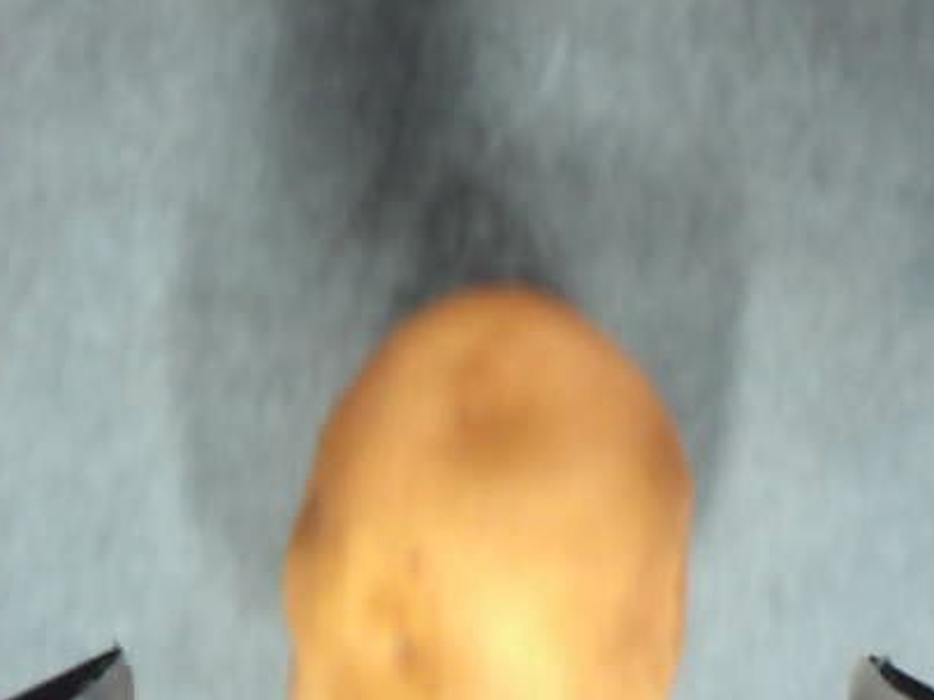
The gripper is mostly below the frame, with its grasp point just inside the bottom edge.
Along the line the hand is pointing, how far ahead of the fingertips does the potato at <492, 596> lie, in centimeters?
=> 0.9 centimeters.
